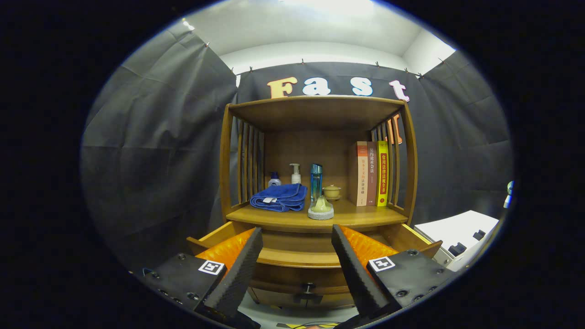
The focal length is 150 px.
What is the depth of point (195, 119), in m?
0.773
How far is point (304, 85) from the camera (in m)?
1.257
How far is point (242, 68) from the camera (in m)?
1.418
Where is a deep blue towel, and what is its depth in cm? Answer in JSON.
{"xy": [289, 193], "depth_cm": 54.3}
